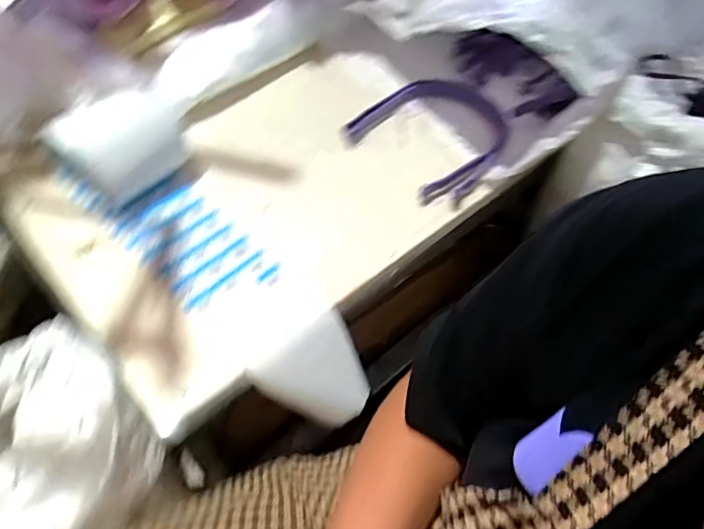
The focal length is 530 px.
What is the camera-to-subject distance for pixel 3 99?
2.034 feet

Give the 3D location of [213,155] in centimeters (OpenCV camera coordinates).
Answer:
(-17.7, -13.9, 68.3)

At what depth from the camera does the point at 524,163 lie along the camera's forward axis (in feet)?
2.173

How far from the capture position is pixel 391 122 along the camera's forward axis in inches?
29.98

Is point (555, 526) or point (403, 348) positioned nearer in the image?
point (555, 526)

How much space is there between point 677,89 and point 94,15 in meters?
0.743

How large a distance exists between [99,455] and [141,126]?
1.172 feet

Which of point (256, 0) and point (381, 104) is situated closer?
point (381, 104)

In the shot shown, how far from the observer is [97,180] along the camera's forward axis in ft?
2.020

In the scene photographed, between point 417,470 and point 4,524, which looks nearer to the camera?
point 417,470

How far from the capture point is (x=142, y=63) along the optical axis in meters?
0.763

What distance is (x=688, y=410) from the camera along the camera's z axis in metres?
0.215

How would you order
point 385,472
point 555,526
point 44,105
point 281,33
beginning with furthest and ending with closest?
point 281,33, point 44,105, point 385,472, point 555,526

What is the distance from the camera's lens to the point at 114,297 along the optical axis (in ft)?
1.806

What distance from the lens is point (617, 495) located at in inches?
9.14

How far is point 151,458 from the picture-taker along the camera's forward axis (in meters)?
0.541

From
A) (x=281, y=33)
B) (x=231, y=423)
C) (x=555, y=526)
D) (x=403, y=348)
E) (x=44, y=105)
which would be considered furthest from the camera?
(x=403, y=348)

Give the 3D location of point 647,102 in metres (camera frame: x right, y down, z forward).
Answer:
(0.378, -0.207, 0.685)

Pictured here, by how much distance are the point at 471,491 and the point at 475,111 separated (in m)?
0.672

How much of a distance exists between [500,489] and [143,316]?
0.406 metres

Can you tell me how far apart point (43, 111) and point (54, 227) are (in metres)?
0.142

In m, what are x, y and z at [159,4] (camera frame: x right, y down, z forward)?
(-0.260, -0.350, 0.723)

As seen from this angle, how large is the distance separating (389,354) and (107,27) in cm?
75.3
